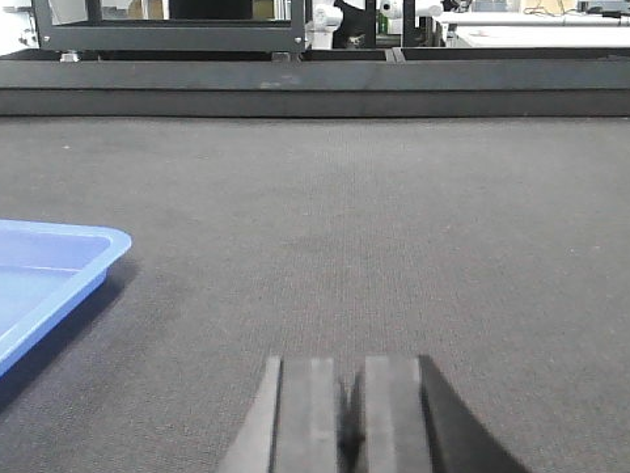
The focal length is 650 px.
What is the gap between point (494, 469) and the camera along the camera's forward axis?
0.268 ft

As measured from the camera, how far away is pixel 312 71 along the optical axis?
0.936m

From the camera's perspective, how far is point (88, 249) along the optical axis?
0.500 meters

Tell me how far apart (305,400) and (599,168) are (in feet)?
2.261

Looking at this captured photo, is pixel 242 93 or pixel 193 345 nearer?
pixel 193 345

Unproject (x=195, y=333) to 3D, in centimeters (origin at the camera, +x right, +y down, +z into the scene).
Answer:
(-7.6, 6.2, 42.0)

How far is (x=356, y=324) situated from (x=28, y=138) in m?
0.669

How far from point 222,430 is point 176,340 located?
8.7cm

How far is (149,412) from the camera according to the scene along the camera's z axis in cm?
35.0

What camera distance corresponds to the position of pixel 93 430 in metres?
0.336

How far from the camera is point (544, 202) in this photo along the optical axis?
24.49 inches

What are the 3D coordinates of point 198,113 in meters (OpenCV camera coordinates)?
(-0.175, -0.186, 0.982)

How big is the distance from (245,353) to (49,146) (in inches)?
23.08

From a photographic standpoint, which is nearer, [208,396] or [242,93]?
[208,396]

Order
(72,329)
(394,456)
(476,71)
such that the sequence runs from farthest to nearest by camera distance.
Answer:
(476,71), (72,329), (394,456)

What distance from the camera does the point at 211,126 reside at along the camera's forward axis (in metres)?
0.957

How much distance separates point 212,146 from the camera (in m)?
0.855

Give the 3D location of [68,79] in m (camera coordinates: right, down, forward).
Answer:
(-0.361, -0.232, 0.973)

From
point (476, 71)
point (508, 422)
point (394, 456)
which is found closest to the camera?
point (394, 456)

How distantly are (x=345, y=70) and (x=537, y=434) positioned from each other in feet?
2.290

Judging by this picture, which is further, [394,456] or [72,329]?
[72,329]

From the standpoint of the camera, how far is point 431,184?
2.235 feet

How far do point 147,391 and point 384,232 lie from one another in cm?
26.8
